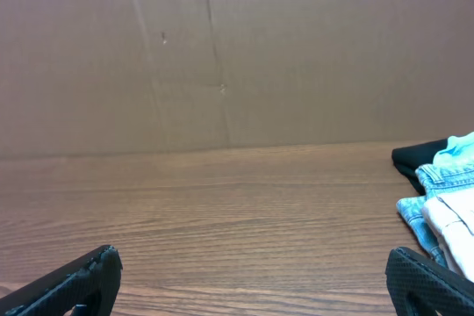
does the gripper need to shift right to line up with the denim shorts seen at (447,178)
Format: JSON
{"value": true}
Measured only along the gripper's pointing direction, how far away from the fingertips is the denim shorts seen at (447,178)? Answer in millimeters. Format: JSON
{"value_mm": 253}
